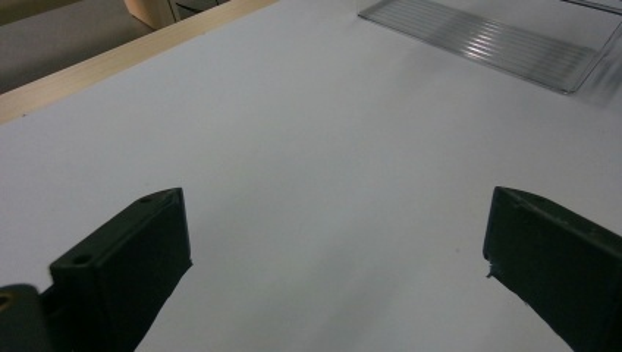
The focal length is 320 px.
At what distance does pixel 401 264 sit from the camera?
0.649 feet

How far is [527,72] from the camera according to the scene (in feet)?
1.051

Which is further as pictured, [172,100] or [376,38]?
[376,38]

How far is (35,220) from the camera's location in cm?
21.7

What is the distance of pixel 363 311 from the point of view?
180 millimetres

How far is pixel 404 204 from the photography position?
0.226 meters

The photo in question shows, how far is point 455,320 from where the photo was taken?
17.7 cm

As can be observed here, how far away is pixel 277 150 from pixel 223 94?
0.307 ft

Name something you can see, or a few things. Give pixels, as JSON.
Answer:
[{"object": "clear ribbed plastic tray", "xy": [492, 44]}]

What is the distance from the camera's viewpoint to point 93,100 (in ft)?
0.987

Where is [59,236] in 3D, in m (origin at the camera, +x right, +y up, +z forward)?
(-0.167, -0.040, 0.210)

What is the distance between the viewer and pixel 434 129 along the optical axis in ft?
0.896

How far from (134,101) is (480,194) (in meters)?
0.310

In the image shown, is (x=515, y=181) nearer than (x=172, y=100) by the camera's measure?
Yes

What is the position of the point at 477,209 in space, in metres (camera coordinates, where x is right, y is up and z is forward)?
(0.117, -0.023, 0.223)

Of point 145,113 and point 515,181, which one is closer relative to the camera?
point 515,181

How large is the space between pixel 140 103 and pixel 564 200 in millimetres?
360

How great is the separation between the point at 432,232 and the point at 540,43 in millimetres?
295
